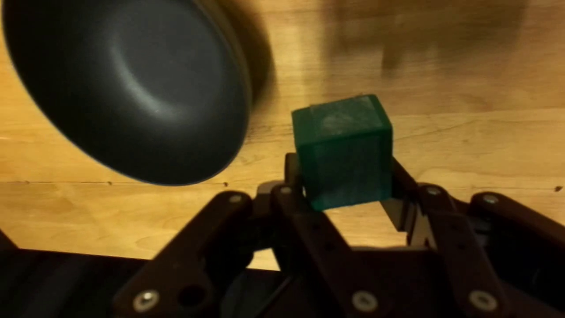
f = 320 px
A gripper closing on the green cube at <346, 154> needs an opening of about 0.039 meters.
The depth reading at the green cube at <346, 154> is 0.134 meters.
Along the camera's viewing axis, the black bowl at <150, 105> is 0.287 meters out.
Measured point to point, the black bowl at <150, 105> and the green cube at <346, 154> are 0.216 meters apart.
